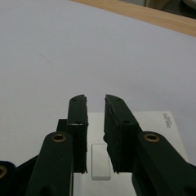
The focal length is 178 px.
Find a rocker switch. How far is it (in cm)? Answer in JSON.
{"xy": [99, 161], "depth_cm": 14.4}
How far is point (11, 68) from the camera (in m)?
0.264
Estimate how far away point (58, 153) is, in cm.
6.1
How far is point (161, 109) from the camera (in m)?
0.199
